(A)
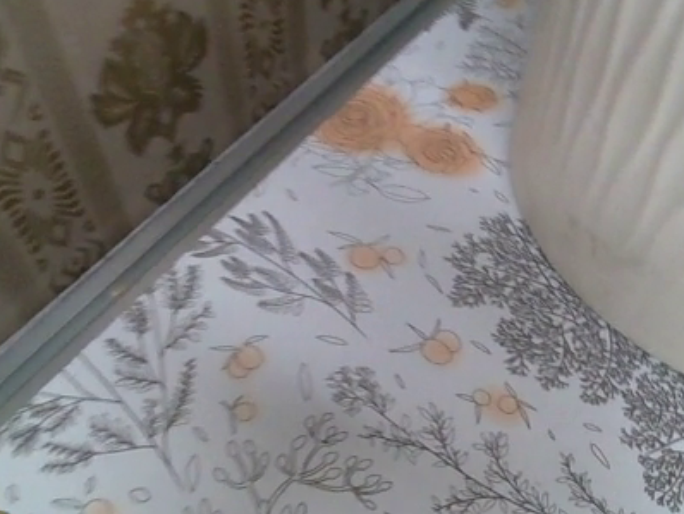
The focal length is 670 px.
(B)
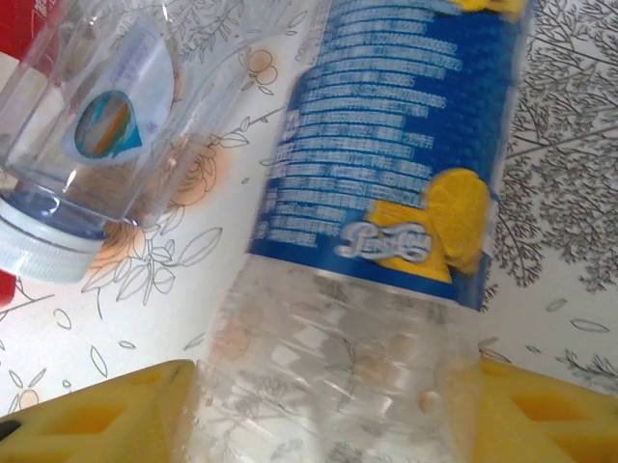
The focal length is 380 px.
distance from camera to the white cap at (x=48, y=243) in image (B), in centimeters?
Estimated at 11.1 cm.
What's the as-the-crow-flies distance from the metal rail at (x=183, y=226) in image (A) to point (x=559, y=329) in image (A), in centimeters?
16.0 cm or so.
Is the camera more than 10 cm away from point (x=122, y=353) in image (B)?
yes
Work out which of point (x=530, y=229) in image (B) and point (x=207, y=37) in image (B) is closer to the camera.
Closer: point (x=530, y=229) in image (B)
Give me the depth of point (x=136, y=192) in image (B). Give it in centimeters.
Looks like 12.0 cm.
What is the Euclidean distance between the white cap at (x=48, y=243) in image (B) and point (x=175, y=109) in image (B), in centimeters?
I'd say 6.0 cm.
